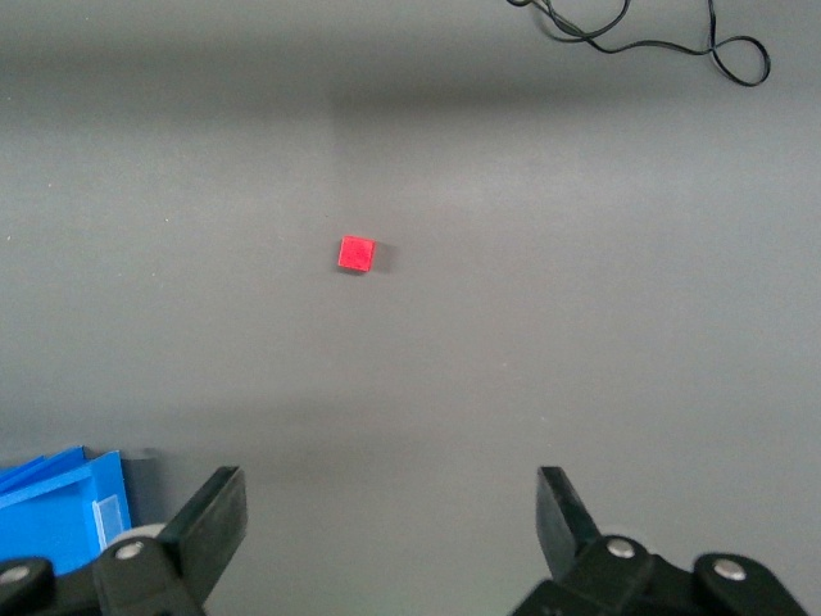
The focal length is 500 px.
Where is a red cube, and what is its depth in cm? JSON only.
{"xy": [357, 250], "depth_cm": 60.4}
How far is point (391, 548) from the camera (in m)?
0.66
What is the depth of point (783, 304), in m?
0.62
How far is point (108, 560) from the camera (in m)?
0.10
